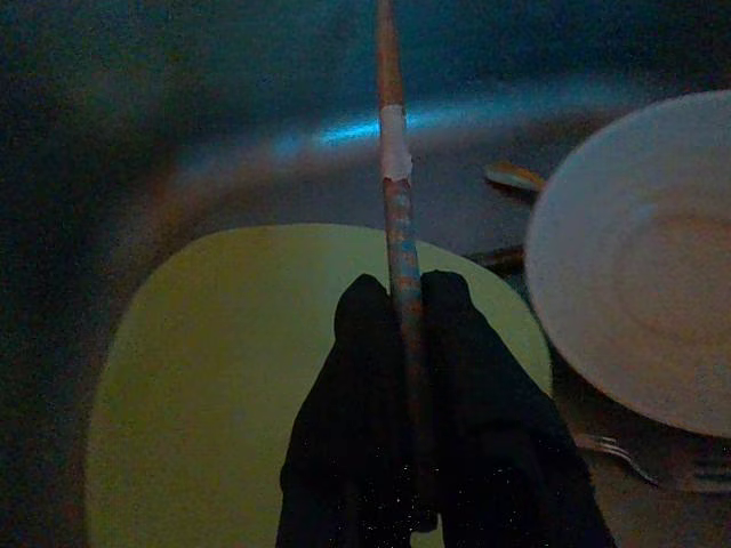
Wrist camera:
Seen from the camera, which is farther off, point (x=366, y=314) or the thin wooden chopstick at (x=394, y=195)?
The thin wooden chopstick at (x=394, y=195).
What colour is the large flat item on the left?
It is yellowish green.
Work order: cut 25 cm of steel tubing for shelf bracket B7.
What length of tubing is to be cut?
25 cm
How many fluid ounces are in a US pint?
There are 16 US fluid ounces in a US pint.
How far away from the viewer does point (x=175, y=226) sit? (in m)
0.288 m.
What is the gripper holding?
It is holding a thin stick that looks like a wooden chopstick.
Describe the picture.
In dim light, a dark gripper holds a thin stick above a yellow-green plate-like item, with a white plate and a fork to the right.
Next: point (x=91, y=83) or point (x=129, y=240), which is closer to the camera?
Point (x=91, y=83).
